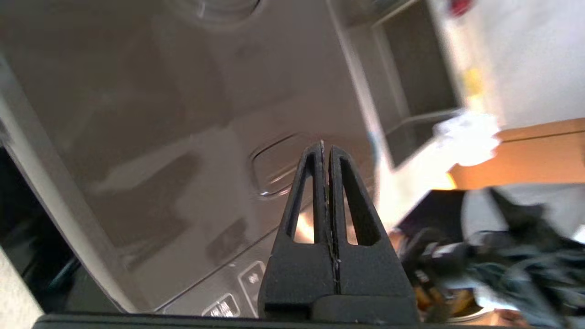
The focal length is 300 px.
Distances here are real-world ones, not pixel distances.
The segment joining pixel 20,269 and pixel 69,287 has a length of 1.7 inches.
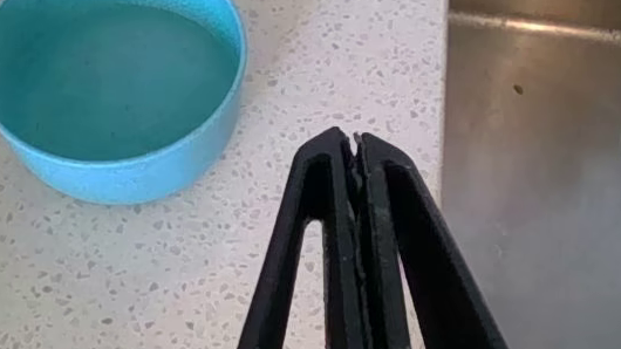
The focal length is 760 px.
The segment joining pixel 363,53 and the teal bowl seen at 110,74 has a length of 5.2 inches.
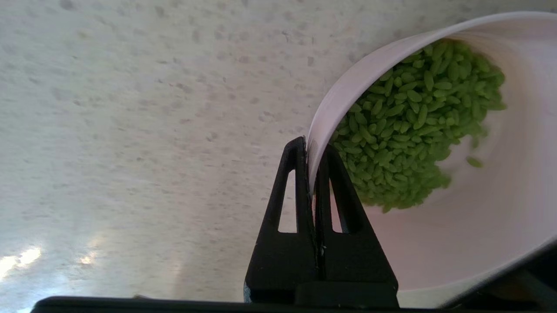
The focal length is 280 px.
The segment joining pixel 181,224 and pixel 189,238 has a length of 0.5 inches.
